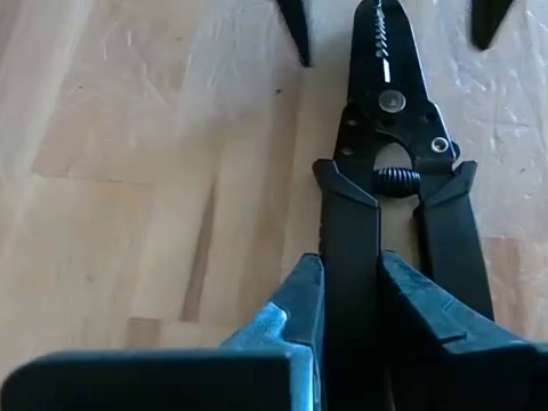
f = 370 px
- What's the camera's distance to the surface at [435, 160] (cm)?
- 10.0 centimetres.
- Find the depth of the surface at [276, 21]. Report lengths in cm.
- 13.0 centimetres.
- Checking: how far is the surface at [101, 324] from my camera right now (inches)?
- 4.0 inches.
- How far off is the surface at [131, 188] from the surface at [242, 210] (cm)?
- 3.4 centimetres.
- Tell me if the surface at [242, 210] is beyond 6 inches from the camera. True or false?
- False.
